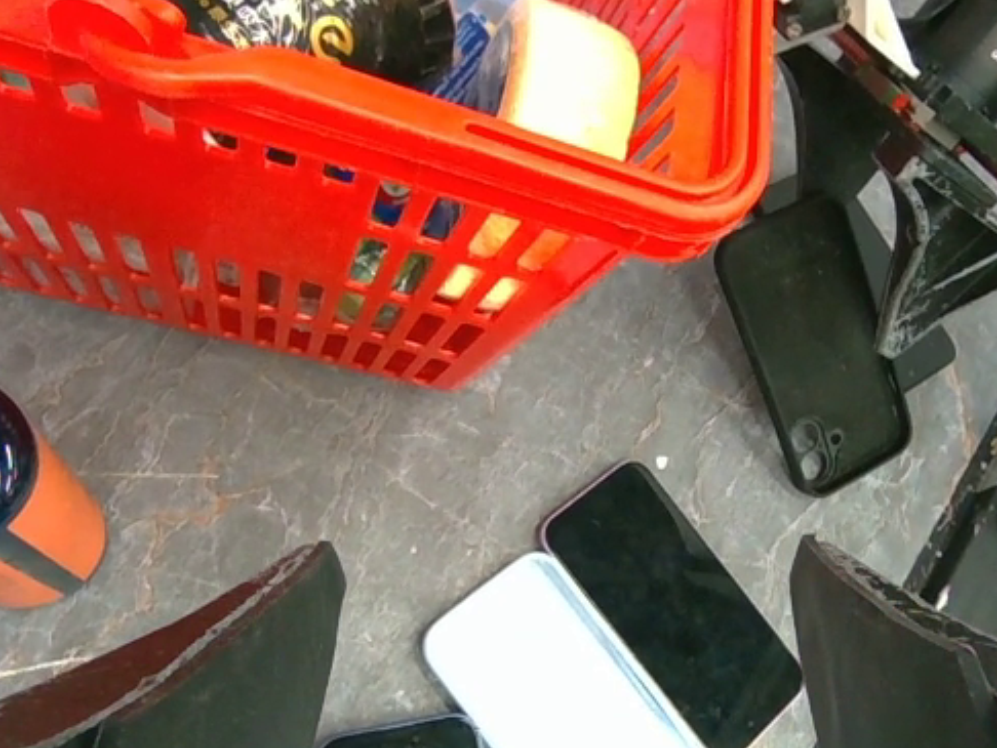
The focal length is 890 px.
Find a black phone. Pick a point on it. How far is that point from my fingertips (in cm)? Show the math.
Where the fingertips would meet: pixel (567, 564), depth ≈ 14.9 cm
Black phone: pixel (620, 537), depth ≈ 43.9 cm
Ahead = object depth - fingertip depth = 43.9 - 14.9 = 29.0 cm
Right of the fingertips ≈ 2.3 cm
Down from the fingertips ≈ 2.3 cm
Total distance = √(ahead² + right² + down²) = √(29.0² + 2.3² + 2.3²) = 29.2 cm
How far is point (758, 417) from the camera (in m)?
0.49
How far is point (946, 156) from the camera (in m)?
0.34
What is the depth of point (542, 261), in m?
0.27
